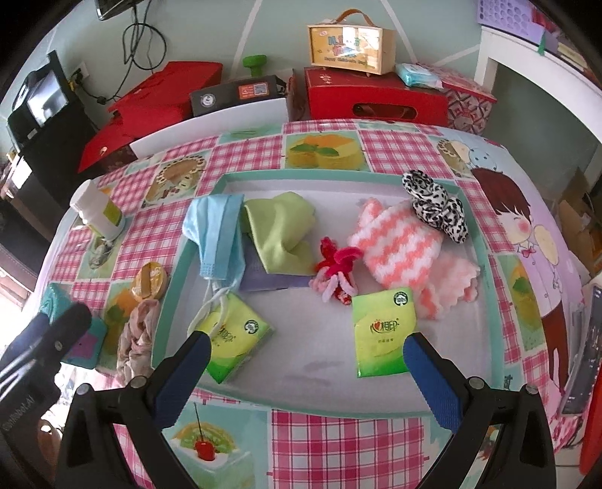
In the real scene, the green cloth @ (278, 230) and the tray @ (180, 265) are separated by 106 mm, point to point.
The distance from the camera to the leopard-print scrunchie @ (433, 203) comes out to 174 mm.
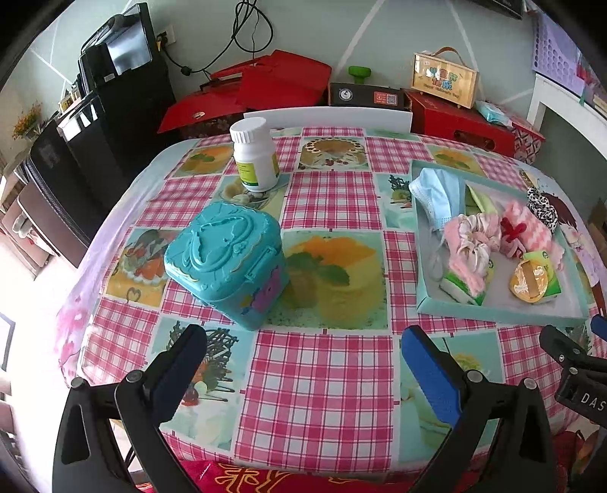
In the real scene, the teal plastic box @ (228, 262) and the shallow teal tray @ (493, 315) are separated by 242 mm, point to point.
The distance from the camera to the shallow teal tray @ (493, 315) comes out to 167 mm.
